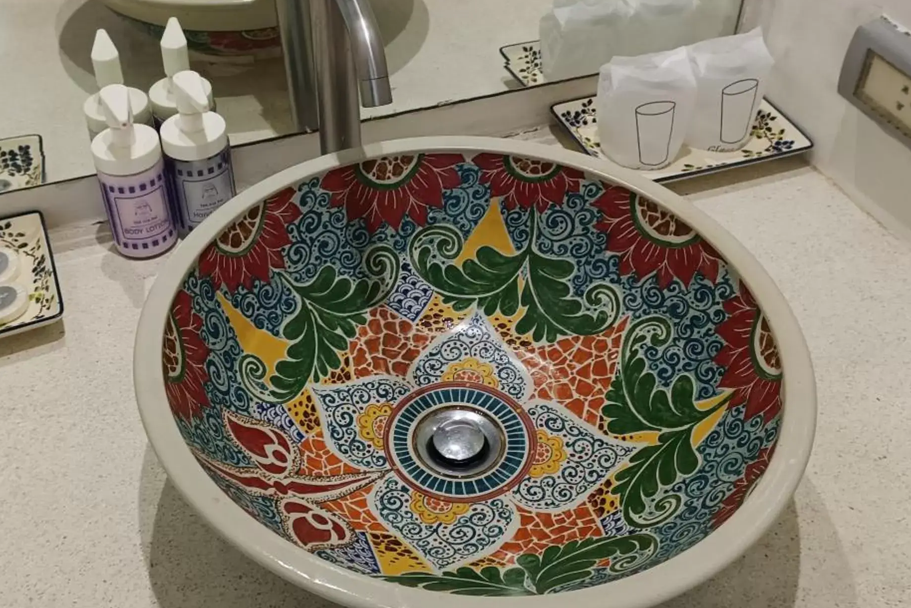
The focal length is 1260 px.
> From the camera's point of view, is the gray switch plate at pixel <910, 90> more than 200 cm away? Return a boolean.
false
> What distance separates the painted ceramic vessel sink at pixel <478, 383> from the camera? Roughly is fine.
Approximately 82 cm.
> Distance of the point at <818, 287> from the lens? Roughly is fine.
The depth is 87 cm.
> Length of the straight line joining the gray switch plate at pixel <910, 90> and the painted ceramic vessel sink at pixel <478, 383>? Roughly is fine.
35 cm or so.
> Need to know if the point at <65, 579> is further from the camera than the point at <96, 248>. Return a boolean.
false
> So is the point at <278, 392> further from the camera than 36 cm, would you say? Return a boolean.
true
> The point at <818, 287> from the point at <65, 579>, distance? Roughly is fine.
It's about 53 cm.
